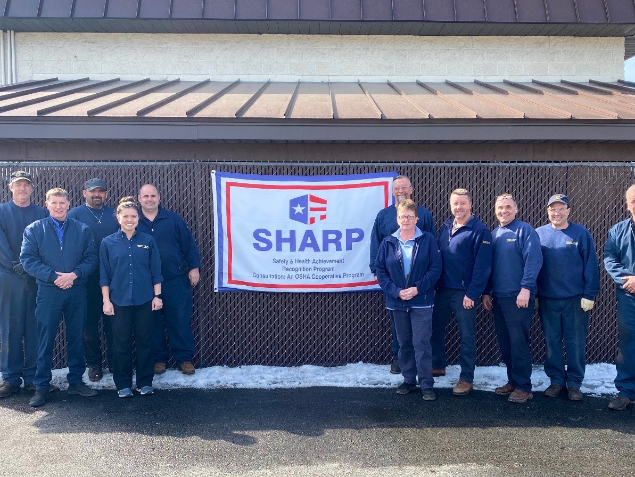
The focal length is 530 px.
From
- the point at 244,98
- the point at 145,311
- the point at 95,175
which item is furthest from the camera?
the point at 244,98

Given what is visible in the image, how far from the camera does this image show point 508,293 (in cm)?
510

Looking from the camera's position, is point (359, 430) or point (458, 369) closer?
point (359, 430)

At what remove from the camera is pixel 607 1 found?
9.65m

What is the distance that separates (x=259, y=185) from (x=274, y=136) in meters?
0.60

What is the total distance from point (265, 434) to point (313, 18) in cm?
761

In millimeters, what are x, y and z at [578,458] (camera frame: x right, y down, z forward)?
(1938, 1633, 3890)

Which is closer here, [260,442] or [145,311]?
[260,442]

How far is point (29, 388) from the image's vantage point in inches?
217

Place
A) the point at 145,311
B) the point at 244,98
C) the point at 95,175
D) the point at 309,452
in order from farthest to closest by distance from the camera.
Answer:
the point at 244,98 > the point at 95,175 > the point at 145,311 > the point at 309,452

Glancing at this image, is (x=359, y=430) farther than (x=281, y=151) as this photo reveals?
No

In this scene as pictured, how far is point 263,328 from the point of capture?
244 inches

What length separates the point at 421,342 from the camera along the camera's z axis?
201 inches

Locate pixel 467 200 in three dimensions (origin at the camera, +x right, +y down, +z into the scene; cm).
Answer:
(148, -37, 519)

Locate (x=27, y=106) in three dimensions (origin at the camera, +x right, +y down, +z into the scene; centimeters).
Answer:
(-374, -170, 692)

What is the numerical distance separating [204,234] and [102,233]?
1.08 m

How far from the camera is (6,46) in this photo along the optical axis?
9.91m

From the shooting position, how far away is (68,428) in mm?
4557

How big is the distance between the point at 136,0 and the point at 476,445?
365 inches

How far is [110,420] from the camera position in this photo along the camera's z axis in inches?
185

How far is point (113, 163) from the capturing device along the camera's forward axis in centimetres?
618

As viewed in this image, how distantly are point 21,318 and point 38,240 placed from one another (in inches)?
34.4

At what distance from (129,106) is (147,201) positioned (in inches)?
72.7
